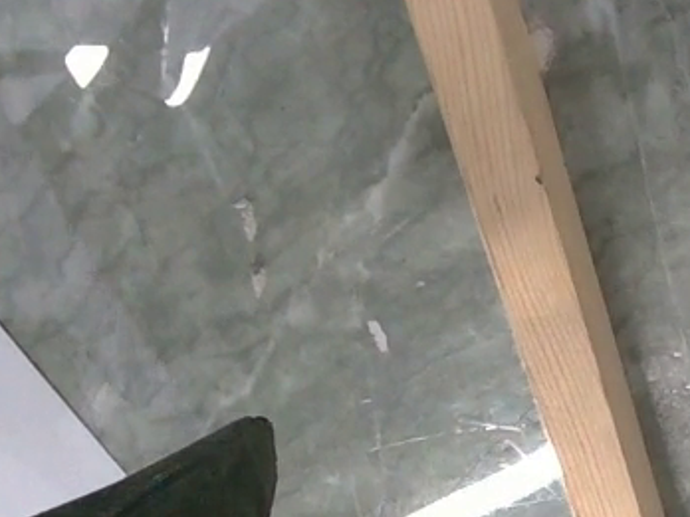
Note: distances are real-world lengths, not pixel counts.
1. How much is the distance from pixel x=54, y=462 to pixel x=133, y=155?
99 mm
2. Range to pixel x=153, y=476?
118 mm
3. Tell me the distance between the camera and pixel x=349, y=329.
207 mm
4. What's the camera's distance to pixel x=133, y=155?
216 mm
